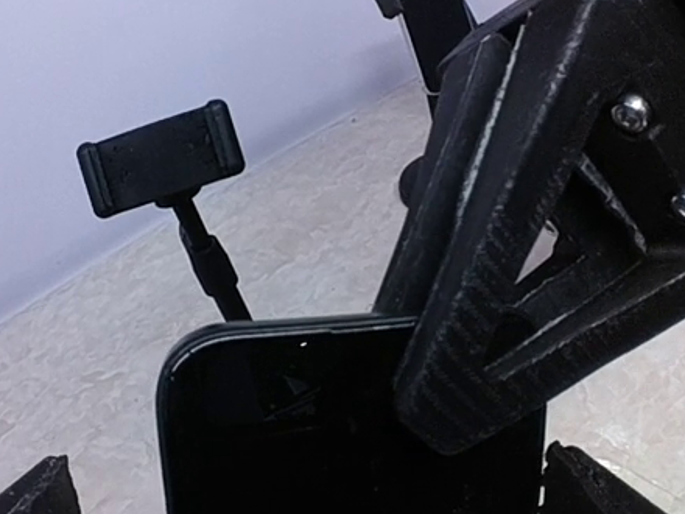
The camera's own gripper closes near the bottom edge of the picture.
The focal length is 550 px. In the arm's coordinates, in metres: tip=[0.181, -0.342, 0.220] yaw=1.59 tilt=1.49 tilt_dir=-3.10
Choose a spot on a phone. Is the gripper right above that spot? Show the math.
Phone: at (299, 485)
Where the gripper would land: (310, 489)
Offset right in the image ≈ 0.001 m
Offset up in the image ≈ -0.005 m
Image right, in the arm's axes = (cos(yaw), sin(yaw)) = (cos(1.59), sin(1.59)) = (-0.019, 1.000)
Image up, in the arm's axes = (-sin(yaw), cos(yaw)) = (-1.000, -0.019)
Move = offset right · image right + offset up · image up = 0.001 · (-0.019, 1.000) + (-0.005) · (-1.000, -0.019) = (0.005, 0.001) m
Target = tip + move = (0.181, -0.342) + (0.005, 0.001) = (0.186, -0.341) m
Distance to move = √(0.005² + 0.001²) = 0.005 m
Lined up (within 0.02 m)? 0.005 < 0.02, so yes
